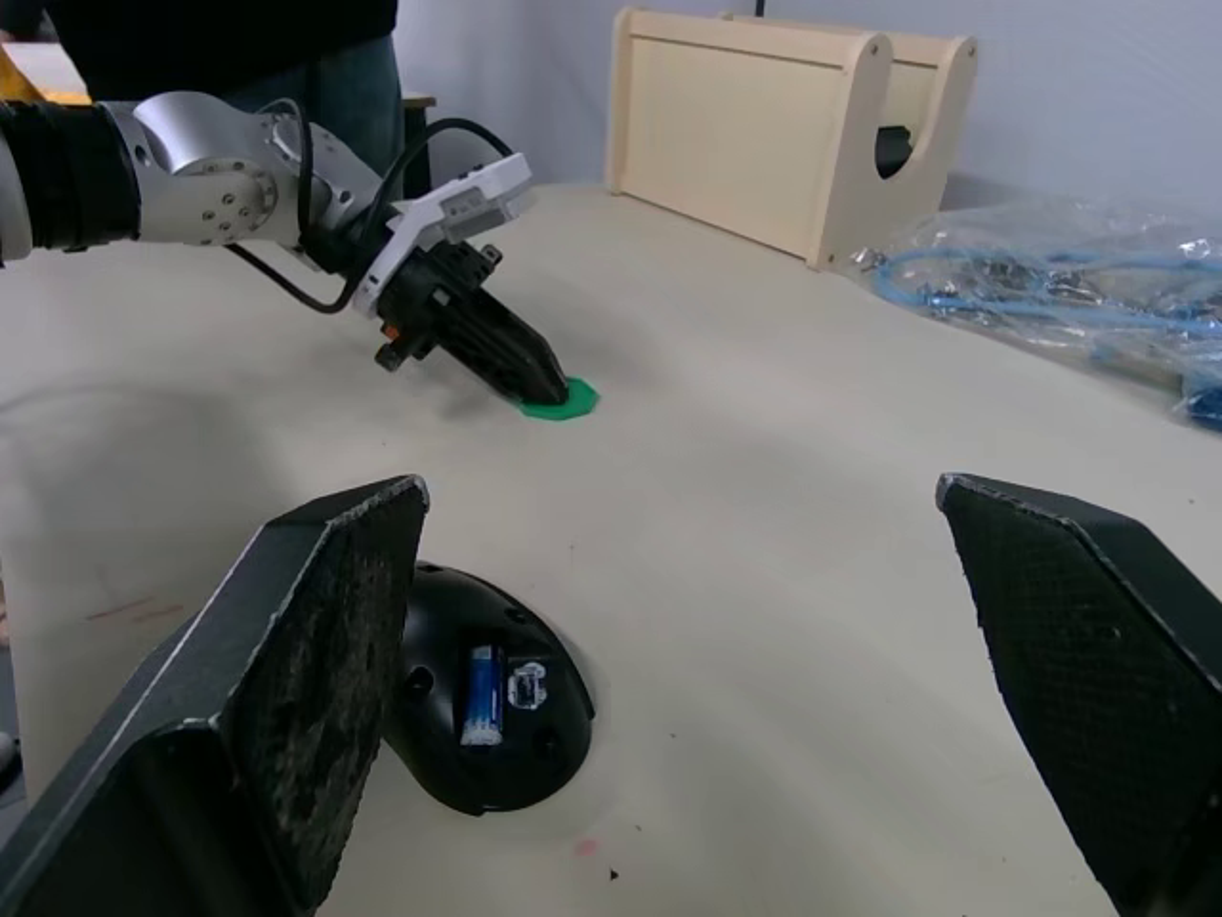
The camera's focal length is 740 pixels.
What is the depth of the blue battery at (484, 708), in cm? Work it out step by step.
True size ≈ 3.1 cm
Opposite edges: (480, 745), (491, 647)
Size in the image = √((491 - 480)² + (745 - 647)²) = 99 px
Depth = focal length · true size / size in the image = 740 · 3.1 / 99 = 23.2 cm
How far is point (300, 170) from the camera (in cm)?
36.8
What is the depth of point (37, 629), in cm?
26.3
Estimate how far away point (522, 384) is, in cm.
40.5
